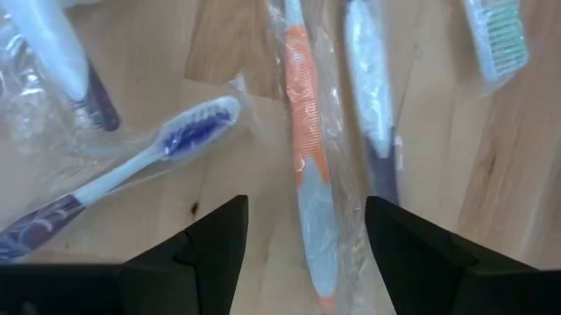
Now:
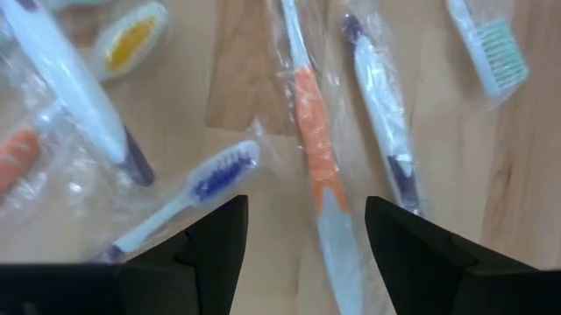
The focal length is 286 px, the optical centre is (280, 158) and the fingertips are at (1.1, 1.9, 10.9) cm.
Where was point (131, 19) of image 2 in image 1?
out of view
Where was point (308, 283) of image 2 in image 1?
[278, 256]
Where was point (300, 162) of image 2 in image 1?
[282, 126]
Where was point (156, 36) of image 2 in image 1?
out of view
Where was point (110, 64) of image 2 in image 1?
out of view
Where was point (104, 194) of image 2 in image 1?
[58, 133]
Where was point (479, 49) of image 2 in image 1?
[483, 29]
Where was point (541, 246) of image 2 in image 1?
[513, 235]
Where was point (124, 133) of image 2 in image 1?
[87, 66]
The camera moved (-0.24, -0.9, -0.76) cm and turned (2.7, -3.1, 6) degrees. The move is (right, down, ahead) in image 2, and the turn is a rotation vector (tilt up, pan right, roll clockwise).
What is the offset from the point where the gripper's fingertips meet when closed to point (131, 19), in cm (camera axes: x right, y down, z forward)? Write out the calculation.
Same point in image 1: out of view, so can't triangulate
Estimated depth ~ 10.2 cm
Right of the camera = (x - centre x) * depth / focal length = (131 - 280) * 10.2 / 286 = -5.3 cm
Down from the camera = (y - centre y) * depth / focal length = (19 - 158) * 10.2 / 286 = -5.0 cm
Offset = (right, down, depth) - fingertips = (-5.3, -5.0, 10.2) - (1.1, 1.9, 10.9) = (-6.4, -6.9, -0.7) cm
Between the fingers? no
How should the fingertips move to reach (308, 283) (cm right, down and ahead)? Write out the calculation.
Same point in image 1: (278, 256)
Lens distortion: small
With the camera's turn undone = (278, 256) rotated by (-2.7, 3.1, -6) degrees = (305, 270)
Parallax in y = 270 - 283 = -13 px
Pixels from centre = 270 - 158 = 112 px
Depth = (focal length * move down - pixels from centre * move ahead) / parallax = (286 * (-0.9) - 112 * (-0.76)) / (-13) = (-257.4 - (-85.12)) / (-13) = -172.28 / (-13) = 13.3 cm
Right of the camera = (x - centre x) * depth / focal length = (308 - 280) * 13.3 / 286 = 1.3 cm
Down from the camera = (y - centre y) * depth / focal length = (283 - 158) * 13.3 / 286 = 5.8 cm
Offset = (right, down, depth) - fingertips = (1.3, 5.8, 13.3) - (1.1, 1.9, 10.9) = (0.2, 3.9, 2.4) cm
Between the fingers? no
